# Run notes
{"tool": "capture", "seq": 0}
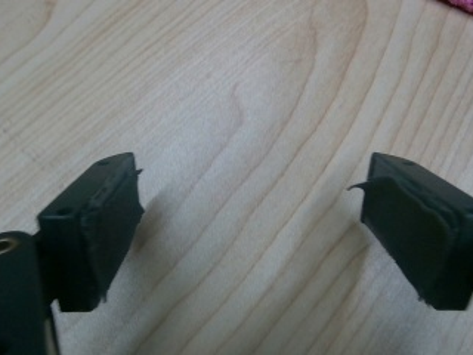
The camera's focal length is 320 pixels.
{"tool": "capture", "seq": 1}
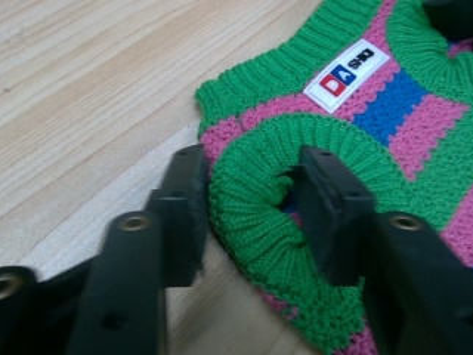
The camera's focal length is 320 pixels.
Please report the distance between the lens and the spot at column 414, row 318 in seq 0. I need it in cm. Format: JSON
{"estimate_cm": 9.7}
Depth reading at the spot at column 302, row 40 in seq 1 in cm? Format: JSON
{"estimate_cm": 13.4}
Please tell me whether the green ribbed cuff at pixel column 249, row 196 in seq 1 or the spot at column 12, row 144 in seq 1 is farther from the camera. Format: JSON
{"estimate": "spot at column 12, row 144 in seq 1"}
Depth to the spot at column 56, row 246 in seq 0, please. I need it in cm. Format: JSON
{"estimate_cm": 6.4}
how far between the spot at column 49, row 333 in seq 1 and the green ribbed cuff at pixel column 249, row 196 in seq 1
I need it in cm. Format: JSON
{"estimate_cm": 5.7}
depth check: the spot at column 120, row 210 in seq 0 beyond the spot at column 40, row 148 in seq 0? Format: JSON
{"estimate": false}
